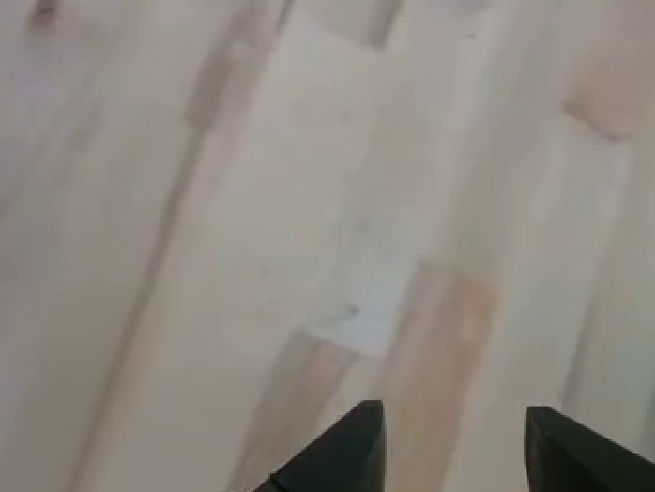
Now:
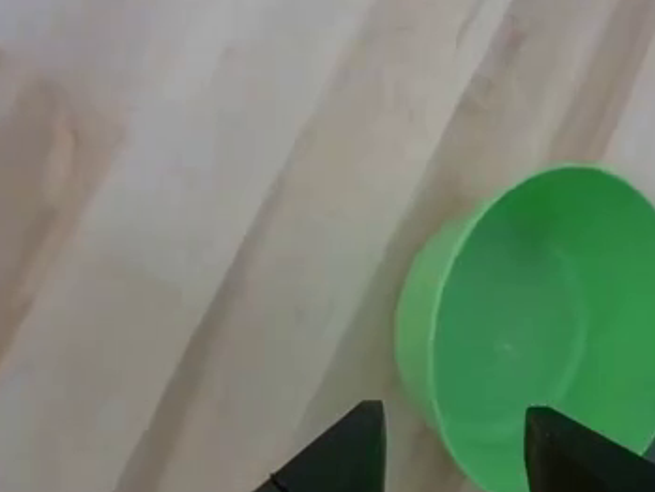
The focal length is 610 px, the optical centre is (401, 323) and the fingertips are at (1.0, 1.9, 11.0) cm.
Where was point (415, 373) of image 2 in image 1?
out of view
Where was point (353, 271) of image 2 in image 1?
[648, 351]
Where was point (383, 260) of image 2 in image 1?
out of view
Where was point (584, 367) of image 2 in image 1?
out of view
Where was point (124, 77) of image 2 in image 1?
[494, 258]
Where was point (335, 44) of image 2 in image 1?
[609, 199]
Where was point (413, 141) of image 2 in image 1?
out of view
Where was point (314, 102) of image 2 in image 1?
[603, 240]
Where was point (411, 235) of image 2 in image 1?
out of view
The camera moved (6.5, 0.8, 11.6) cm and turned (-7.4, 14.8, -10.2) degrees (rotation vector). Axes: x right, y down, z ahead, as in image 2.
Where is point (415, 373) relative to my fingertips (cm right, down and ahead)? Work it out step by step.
Same point in image 1: out of view, so can't triangulate
Depth by eye ≈ 21.3 cm
Right of the camera = (x - centre x) · depth / focal length = (415 - 401) · 21.3 / 610 = 0.5 cm
Down from the camera = (y - centre y) · depth / focal length = (373 - 323) · 21.3 / 610 = 1.7 cm
Offset = (right, down, depth) - fingertips = (0.5, 1.7, 21.3) - (1.0, 1.9, 11.0) = (-0.5, -0.2, 10.3) cm
Would the fingertips close on that exact spot? no
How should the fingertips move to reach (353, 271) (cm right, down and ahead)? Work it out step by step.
Same point in image 1: (648, 351)
Lens distortion: small
Corrected for the turn = (648, 351) rotated by (7.4, -14.8, 10.2) degrees = (478, 300)
Shift in x = 478 - 353 = 125 px
Pixels from centre = 478 - 401 = 77 px
Depth = (focal length · move right - pixels from centre · move ahead) / shift = (610 · 6.5 - 77 · 11.6) / 125 = (3965 - 893.2) / 125 = 3071.8 / 125 = 24.6 cm
Right of the camera = (x - centre x) · depth / focal length = (353 - 401) · 24.6 / 610 = -1.9 cm
Down from the camera = (y - centre y) · depth / focal length = (271 - 323) · 24.6 / 610 = -2.1 cm
Offset = (right, down, depth) - fingertips = (-1.9, -2.1, 24.6) - (1.0, 1.9, 11.0) = (-2.9, -4.0, 13.6) cm
Would the fingertips close on that exact spot? no
